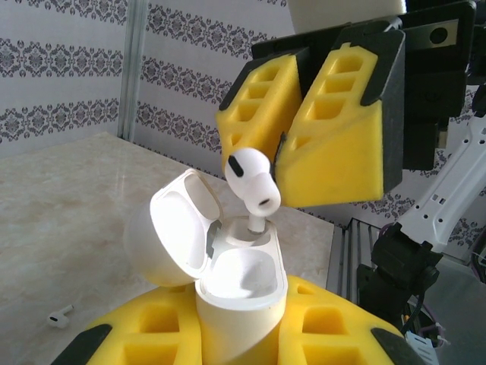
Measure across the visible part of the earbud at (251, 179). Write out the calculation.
True size ≈ 2.1 cm
Edge pixels: (238, 149), (268, 215)
Apparent size = √((268 − 238)² + (215 − 149)²) = 72 px
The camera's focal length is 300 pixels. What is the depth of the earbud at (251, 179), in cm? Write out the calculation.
Distance from the camera = focal length × true size / apparent size = 300 × 2.1 / 72 = 8.8 cm
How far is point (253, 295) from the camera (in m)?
0.067
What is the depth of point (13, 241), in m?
0.436
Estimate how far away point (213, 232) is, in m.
0.088
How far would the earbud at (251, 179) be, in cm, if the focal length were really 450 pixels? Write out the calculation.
Distance from the camera = focal length × true size / apparent size = 450 × 2.1 / 72 = 13.1 cm
